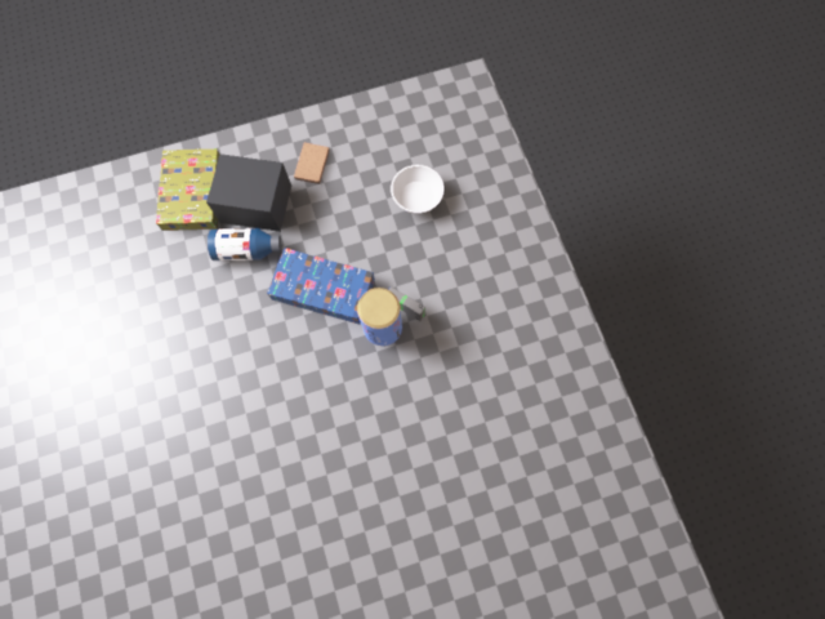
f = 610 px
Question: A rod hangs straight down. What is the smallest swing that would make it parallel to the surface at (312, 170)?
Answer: about 90 degrees

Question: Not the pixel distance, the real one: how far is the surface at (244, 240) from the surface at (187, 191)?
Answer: about 0.160 m

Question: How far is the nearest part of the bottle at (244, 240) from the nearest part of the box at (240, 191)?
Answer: about 0.013 m

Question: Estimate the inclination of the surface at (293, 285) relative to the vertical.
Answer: about 90 degrees

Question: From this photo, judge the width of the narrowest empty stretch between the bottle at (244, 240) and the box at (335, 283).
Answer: about 0.009 m

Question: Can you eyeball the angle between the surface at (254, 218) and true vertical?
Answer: about 0 degrees

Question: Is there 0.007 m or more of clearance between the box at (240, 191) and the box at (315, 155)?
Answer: yep

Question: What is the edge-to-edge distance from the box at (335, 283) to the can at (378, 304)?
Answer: about 0.007 m

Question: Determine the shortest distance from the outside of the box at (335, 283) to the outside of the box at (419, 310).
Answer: about 0.032 m

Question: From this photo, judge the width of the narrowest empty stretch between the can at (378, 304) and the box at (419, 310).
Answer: about 0.011 m

